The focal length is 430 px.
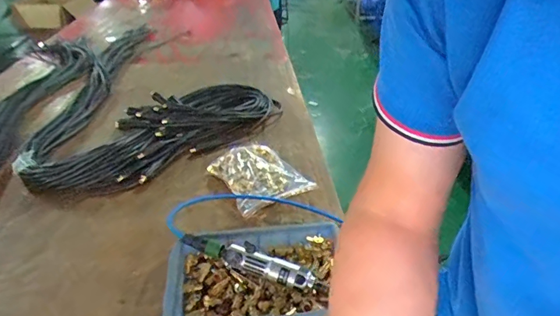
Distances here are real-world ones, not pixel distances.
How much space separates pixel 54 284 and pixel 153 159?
1.335 ft

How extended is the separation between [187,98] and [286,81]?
1.387ft

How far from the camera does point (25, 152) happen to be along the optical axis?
42.86 inches

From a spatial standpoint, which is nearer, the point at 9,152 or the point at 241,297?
the point at 241,297

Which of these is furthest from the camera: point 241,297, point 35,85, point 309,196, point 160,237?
point 35,85

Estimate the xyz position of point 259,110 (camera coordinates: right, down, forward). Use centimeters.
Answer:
(-6.5, -15.0, 136.2)

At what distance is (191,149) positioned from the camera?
117.3 cm

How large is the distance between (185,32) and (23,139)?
138.0 cm

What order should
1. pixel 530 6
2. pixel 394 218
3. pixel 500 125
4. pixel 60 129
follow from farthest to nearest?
pixel 60 129
pixel 394 218
pixel 500 125
pixel 530 6

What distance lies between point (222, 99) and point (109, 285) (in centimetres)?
75.6

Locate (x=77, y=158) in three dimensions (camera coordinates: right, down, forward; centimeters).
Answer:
(-48.5, 0.1, 103.5)

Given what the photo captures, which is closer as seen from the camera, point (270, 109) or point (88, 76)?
point (270, 109)

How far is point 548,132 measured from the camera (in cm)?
23.4

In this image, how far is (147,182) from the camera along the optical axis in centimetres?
106.3

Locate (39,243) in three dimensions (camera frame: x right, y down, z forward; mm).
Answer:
(-490, 174, 882)

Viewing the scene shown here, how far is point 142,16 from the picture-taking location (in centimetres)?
261.4

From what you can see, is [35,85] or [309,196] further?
[35,85]

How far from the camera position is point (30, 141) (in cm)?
114.2

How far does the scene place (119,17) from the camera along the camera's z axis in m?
2.436

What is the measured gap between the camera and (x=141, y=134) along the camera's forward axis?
46.78 inches

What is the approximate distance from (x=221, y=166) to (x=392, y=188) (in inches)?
28.26

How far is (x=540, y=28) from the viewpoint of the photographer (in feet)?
0.722

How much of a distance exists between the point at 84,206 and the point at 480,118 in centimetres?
92.5
